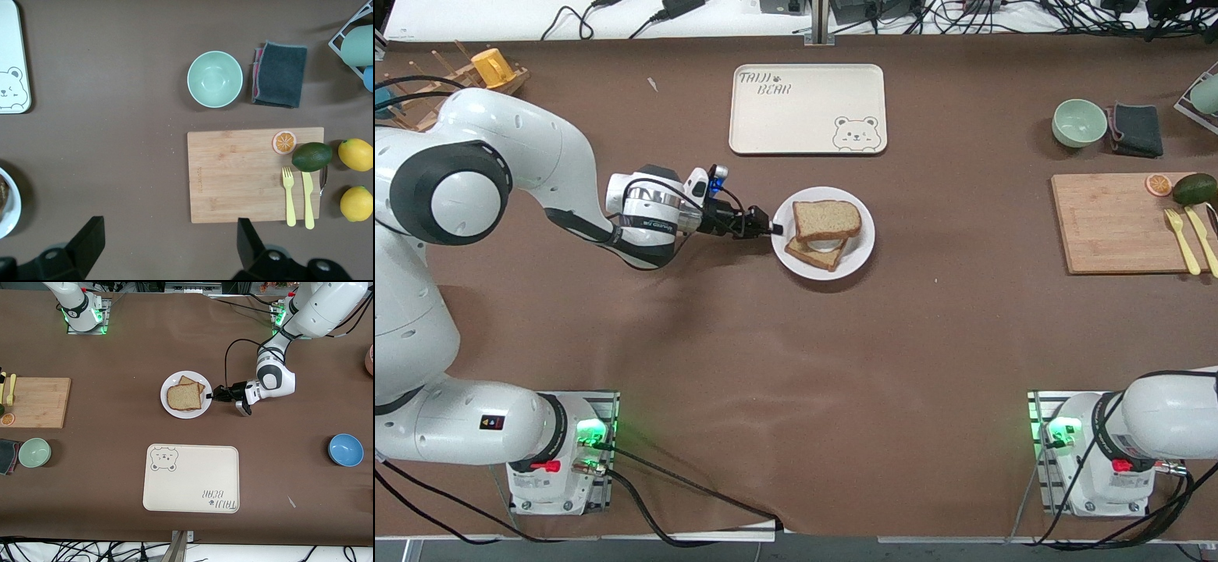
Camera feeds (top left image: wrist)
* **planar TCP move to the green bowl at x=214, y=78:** 3.0 in to the right and 6.4 in up.
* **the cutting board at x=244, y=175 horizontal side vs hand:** Right.
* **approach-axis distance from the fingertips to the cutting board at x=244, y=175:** 15.3 in.
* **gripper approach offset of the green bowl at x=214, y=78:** 15.0 in.
